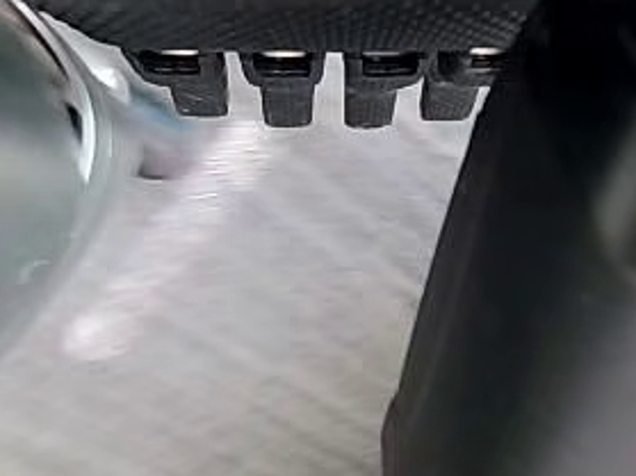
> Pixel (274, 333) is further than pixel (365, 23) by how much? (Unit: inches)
26.1
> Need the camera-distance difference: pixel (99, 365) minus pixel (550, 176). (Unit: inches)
24.0
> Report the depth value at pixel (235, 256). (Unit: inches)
26.4
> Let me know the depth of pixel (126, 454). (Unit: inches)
28.2
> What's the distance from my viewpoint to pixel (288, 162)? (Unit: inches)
25.6
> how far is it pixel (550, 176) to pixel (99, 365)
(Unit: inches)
26.1
